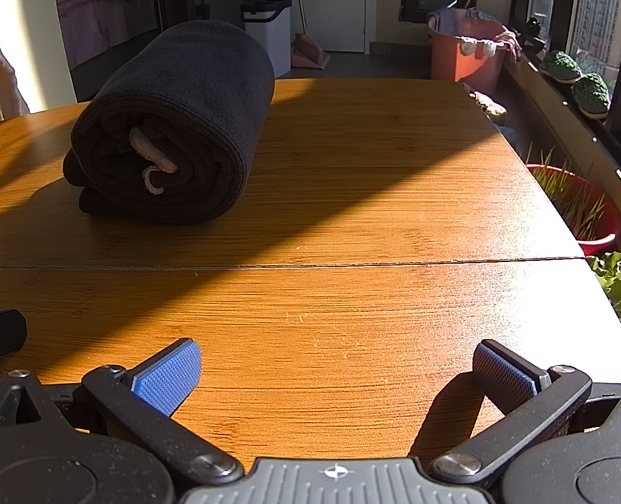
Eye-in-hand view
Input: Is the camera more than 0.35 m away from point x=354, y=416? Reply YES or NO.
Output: NO
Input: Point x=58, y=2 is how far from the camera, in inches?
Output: I'd estimate 50.9 in.
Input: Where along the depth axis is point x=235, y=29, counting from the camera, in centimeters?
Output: Roughly 25.4 cm.
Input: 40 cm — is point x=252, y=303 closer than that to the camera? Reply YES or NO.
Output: YES
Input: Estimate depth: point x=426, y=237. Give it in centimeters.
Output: Its depth is about 21.1 cm.
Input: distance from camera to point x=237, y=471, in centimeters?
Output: The depth is 5.5 cm.
